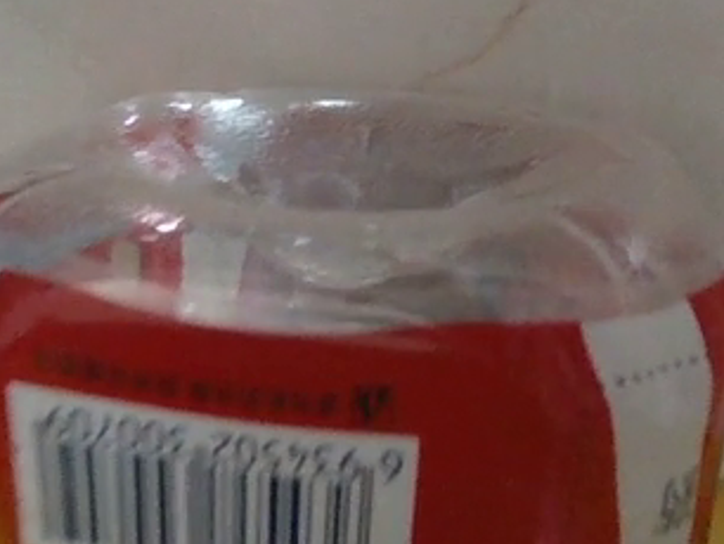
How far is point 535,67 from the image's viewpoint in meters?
0.100

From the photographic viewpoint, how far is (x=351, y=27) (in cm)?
10.3

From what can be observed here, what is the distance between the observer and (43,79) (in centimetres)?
11.2

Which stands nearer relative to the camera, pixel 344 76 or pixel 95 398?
pixel 95 398

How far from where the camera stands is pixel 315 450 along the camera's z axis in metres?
0.057

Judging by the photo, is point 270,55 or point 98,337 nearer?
point 98,337

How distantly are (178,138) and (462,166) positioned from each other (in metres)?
0.033

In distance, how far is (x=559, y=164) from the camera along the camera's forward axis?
0.100 metres

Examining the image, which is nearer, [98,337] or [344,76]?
[98,337]

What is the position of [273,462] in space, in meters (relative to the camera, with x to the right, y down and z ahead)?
(-0.005, 0.012, 0.058)

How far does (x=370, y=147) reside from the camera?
0.337ft

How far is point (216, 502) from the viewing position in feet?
0.195

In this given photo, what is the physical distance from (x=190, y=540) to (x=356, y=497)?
11mm

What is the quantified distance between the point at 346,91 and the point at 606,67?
0.094 feet

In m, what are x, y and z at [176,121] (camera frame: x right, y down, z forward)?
(-0.022, -0.018, 0.109)

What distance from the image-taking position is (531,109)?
102 mm

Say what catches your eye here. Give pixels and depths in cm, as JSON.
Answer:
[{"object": "red-labelled bottle", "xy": [332, 405], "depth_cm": 5.6}]
